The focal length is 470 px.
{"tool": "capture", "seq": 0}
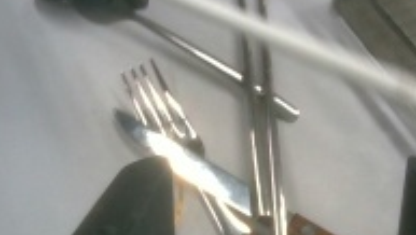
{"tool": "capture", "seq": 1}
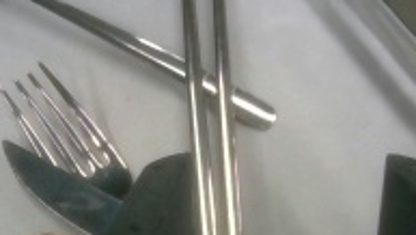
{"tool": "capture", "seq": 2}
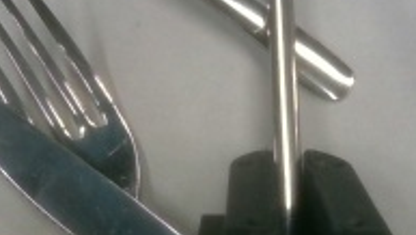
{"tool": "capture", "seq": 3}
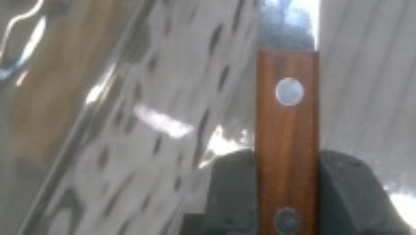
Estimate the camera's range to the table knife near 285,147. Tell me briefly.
8.4 cm.
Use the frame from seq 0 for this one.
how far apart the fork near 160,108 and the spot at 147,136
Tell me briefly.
Roughly 2.2 cm.
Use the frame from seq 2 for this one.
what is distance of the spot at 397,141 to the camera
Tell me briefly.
Estimated at 11.0 cm.
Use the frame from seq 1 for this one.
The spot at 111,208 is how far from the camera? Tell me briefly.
It's 15.7 cm away.
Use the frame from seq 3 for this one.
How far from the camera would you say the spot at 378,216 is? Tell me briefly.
Estimated at 6.9 cm.
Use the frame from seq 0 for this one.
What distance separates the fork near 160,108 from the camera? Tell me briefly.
About 25.8 cm.
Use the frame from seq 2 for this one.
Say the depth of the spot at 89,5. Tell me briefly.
The spot at 89,5 sits about 12.8 cm away.
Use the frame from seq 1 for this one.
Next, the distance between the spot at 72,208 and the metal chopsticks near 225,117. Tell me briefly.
approx 6.1 cm
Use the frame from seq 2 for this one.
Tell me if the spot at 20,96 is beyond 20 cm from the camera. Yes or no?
no
